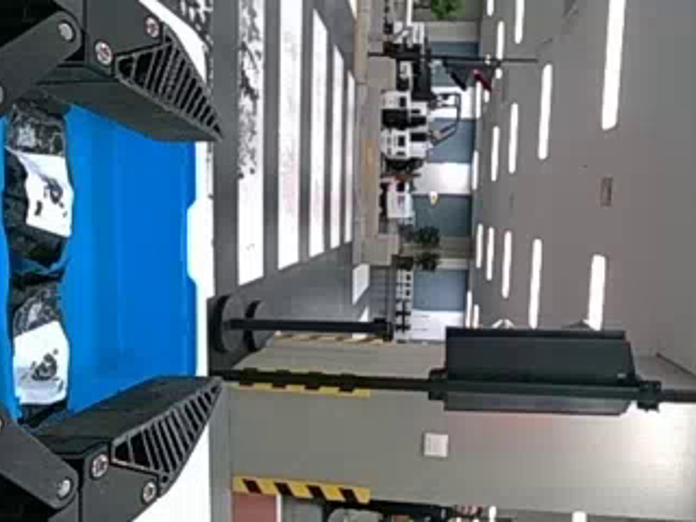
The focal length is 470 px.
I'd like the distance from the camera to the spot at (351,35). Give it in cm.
595.7 centimeters
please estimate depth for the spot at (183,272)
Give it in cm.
51.1 centimeters
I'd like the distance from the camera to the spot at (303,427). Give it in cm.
264.0 centimeters
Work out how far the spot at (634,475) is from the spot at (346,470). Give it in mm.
1547 millimeters
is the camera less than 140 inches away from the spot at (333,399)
yes
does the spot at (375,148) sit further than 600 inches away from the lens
no
